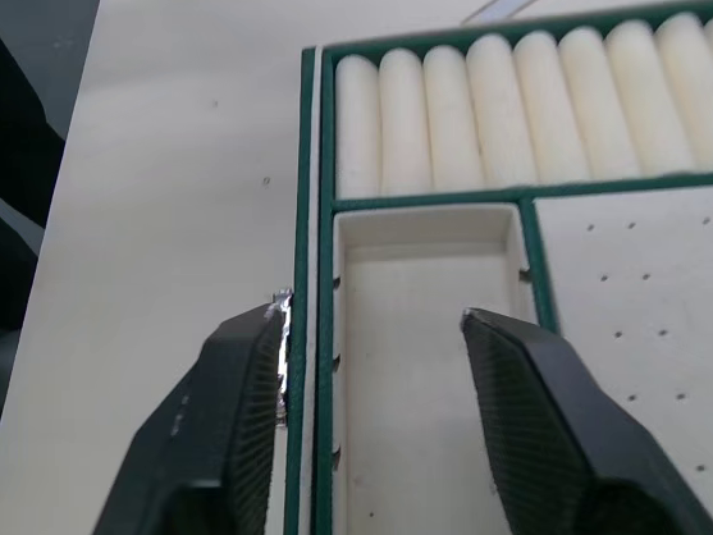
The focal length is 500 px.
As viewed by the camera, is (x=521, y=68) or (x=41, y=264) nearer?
(x=521, y=68)

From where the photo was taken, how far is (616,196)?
135 millimetres

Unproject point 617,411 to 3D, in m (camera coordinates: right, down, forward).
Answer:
(0.033, 0.018, 0.064)

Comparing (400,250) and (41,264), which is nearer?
(400,250)

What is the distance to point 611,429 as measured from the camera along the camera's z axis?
2.42 inches

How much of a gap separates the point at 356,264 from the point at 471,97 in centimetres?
6.6

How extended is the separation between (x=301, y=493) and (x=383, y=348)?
0.141 ft

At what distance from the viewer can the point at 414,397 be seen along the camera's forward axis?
12.8 centimetres

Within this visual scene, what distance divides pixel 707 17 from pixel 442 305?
126 mm

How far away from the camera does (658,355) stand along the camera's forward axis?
0.379 ft

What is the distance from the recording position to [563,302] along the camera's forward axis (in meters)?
0.124

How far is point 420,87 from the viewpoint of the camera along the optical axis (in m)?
0.165

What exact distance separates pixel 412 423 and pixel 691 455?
0.195 feet

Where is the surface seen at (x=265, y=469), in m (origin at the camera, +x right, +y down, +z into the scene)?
(-0.014, 0.031, 0.075)

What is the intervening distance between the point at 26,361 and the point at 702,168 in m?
0.243

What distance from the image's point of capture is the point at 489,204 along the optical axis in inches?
5.51

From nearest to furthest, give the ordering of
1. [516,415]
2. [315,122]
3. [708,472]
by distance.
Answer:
[516,415] < [708,472] < [315,122]

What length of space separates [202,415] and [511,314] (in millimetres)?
94

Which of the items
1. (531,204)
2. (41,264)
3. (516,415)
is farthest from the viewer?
(41,264)

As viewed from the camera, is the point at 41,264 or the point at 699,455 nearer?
the point at 699,455

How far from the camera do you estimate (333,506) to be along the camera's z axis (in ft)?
0.361

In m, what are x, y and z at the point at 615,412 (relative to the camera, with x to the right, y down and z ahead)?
(0.032, 0.018, 0.064)

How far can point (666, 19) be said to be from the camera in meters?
0.162
